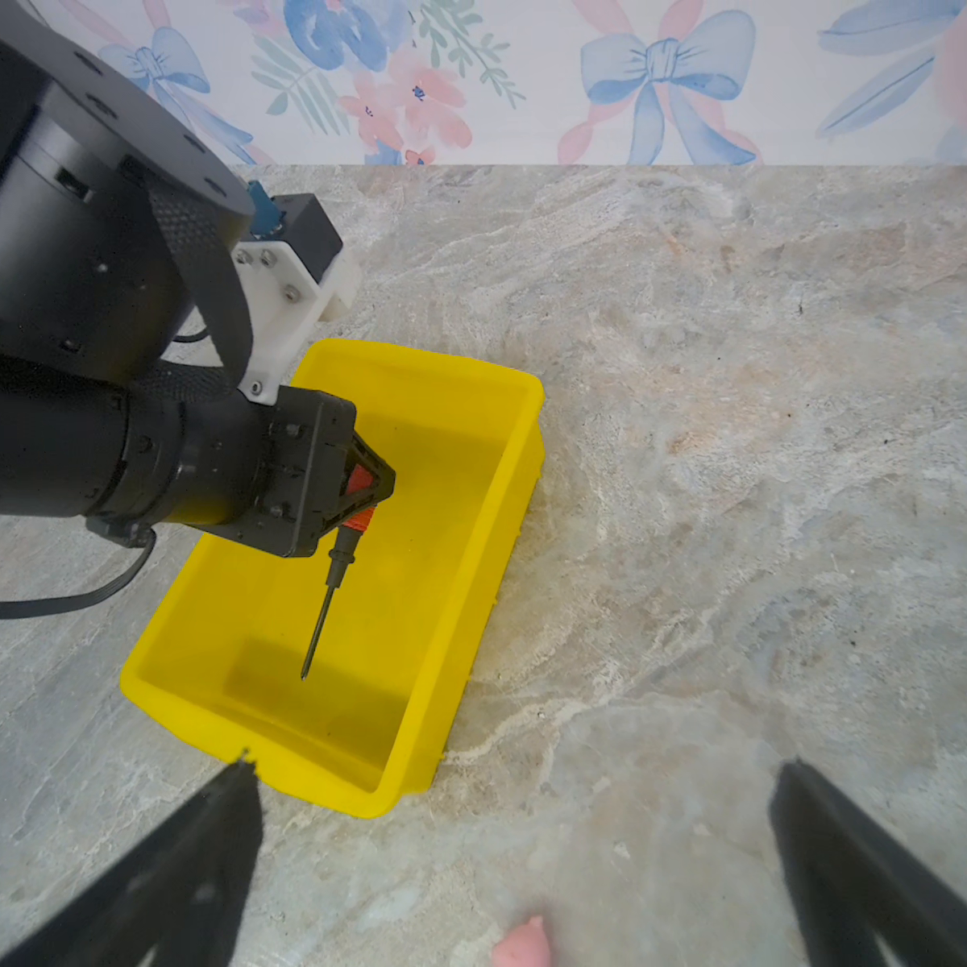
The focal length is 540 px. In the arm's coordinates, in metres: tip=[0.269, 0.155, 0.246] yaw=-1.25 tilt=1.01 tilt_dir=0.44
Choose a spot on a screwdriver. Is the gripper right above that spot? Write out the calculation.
Screwdriver: at (341, 555)
Where the gripper would land: (598, 808)
Gap right in the picture ≈ -0.134 m
Gap up in the picture ≈ 0.119 m
Picture right, in the arm's axes = (cos(yaw), sin(yaw)) = (cos(-1.25), sin(-1.25)) = (0.315, -0.949)
Picture up, in the arm's axes = (-sin(yaw), cos(yaw)) = (0.949, 0.315)
Move = gap right × picture right + gap up × picture up = -0.134 × (0.315, -0.949) + 0.119 × (0.949, 0.315) = (0.071, 0.165) m
Goal = tip + move = (0.269, 0.155) + (0.071, 0.165) = (0.340, 0.320) m
Distance to move = √(0.071² + 0.165²) = 0.180 m
Lined up (within 0.02 m)? 0.180 ≥ 0.02, so no
